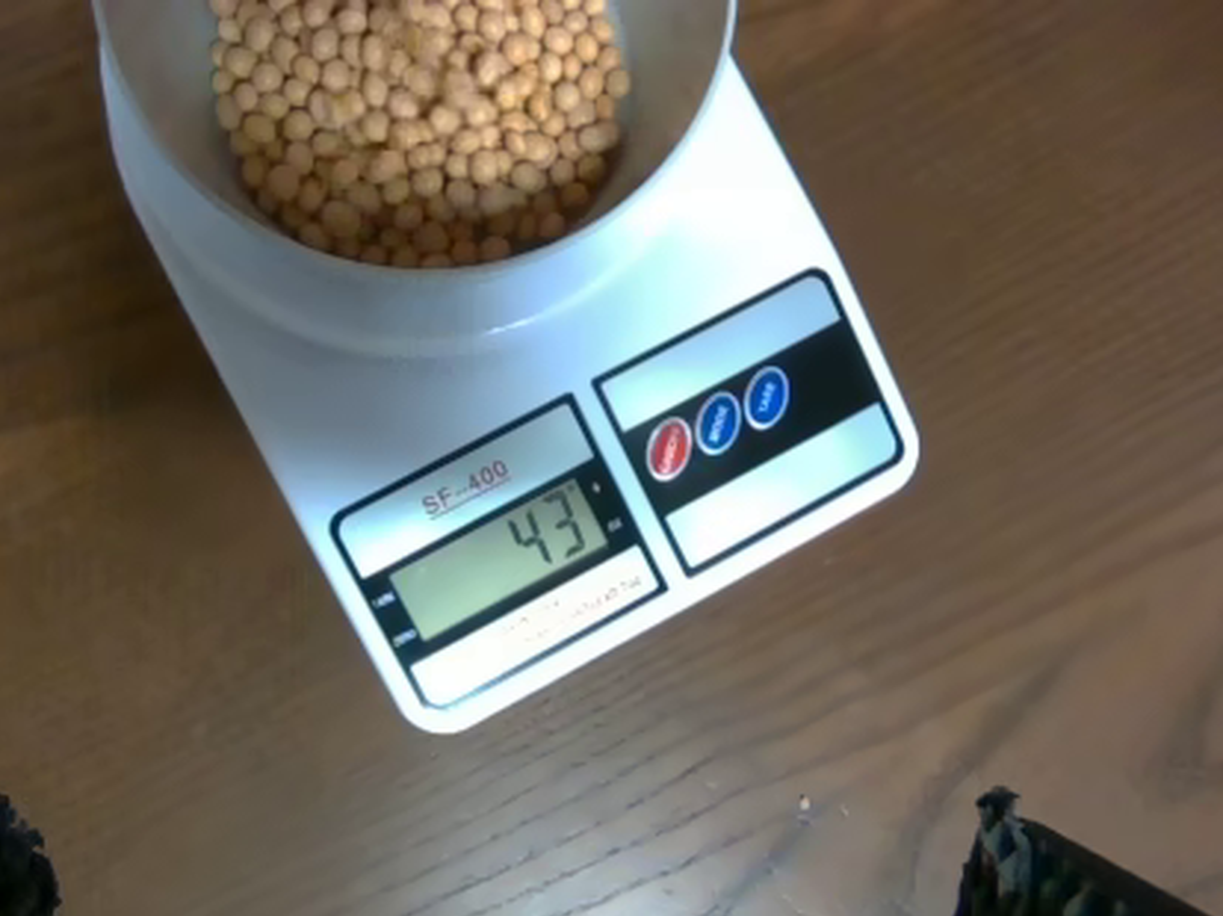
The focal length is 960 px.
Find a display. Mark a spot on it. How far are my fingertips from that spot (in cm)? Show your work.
Where the fingertips would meet: pixel (500, 872), depth ≈ 9.5 cm
Display: pixel (533, 542), depth ≈ 23.8 cm
Forward = object depth - fingertip depth = 23.8 - 9.5 = 14.3 cm
Right of the fingertips ≈ 0.7 cm
Down from the fingertips ≈ -3.1 cm
Distance = √(forward² + right² + down²) = √(14.3² + 0.7² + (-3.1)²) = 14.6 cm
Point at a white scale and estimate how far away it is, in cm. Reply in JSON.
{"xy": [550, 477], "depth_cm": 23.7}
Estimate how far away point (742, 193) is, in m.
0.243
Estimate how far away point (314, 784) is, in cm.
24.8
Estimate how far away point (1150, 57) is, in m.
0.280
